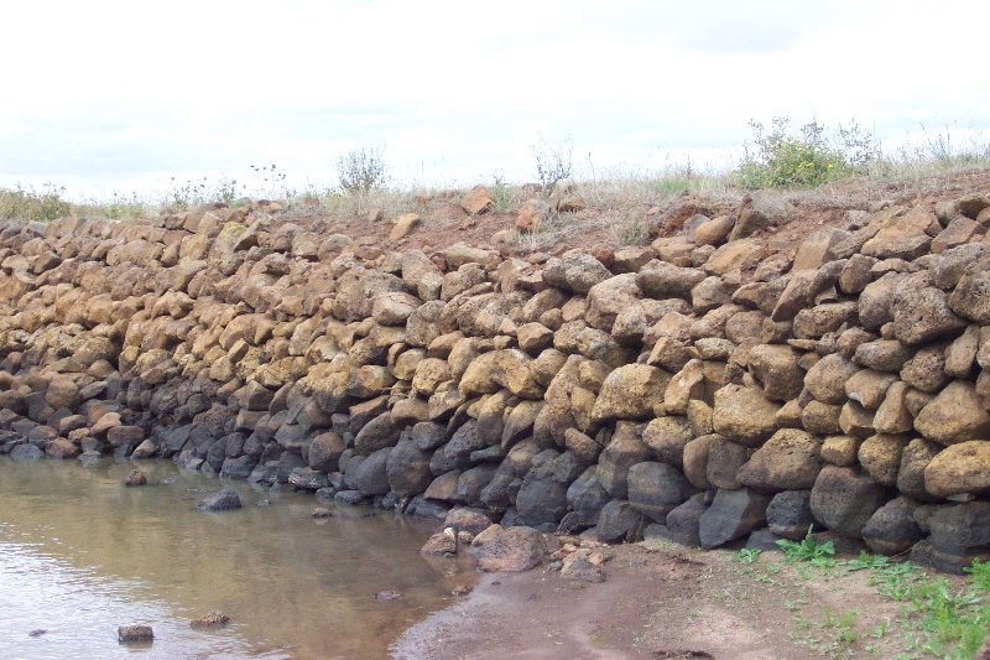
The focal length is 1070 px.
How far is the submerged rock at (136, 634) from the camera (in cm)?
727.3
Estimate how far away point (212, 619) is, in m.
7.58
